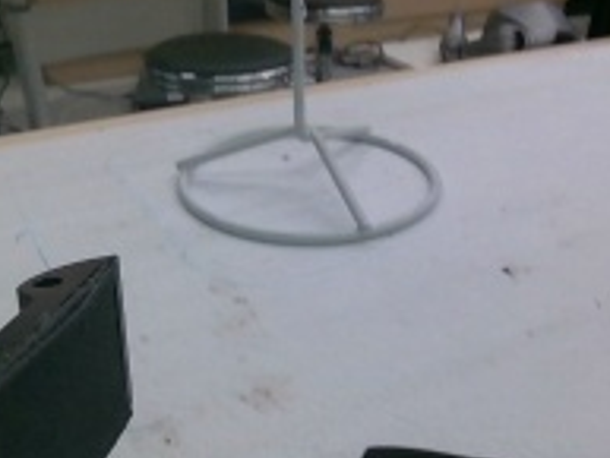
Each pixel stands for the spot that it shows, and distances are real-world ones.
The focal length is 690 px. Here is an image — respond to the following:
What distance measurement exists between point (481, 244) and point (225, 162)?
15.5 cm

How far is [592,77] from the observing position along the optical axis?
0.545 metres

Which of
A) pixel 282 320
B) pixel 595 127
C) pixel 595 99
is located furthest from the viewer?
pixel 595 99

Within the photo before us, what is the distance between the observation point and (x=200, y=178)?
0.373 m

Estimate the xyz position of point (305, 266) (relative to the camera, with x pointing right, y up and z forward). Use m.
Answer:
(0.000, -0.017, 0.296)

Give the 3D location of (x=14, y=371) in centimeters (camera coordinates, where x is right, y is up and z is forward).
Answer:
(-2.9, -1.4, 6.9)

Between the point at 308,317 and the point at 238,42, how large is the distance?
4.274 feet

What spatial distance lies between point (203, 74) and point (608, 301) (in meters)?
1.117

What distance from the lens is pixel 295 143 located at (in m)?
0.418

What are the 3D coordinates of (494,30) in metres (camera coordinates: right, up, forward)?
(0.676, 0.707, 2.456)

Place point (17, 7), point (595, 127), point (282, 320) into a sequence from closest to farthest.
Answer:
point (282, 320)
point (595, 127)
point (17, 7)

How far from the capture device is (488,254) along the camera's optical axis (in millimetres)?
305

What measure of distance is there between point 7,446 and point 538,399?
192 mm

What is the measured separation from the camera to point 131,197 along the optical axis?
0.354 metres

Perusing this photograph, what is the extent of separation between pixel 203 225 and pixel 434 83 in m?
0.267

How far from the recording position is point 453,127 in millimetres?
441

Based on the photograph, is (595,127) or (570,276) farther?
(595,127)

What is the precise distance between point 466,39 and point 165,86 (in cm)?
180.1

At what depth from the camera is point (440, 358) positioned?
24.2cm

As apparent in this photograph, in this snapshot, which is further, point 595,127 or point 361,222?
point 595,127

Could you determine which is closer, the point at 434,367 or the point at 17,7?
the point at 434,367

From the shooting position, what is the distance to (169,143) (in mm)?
415

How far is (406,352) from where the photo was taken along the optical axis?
245mm
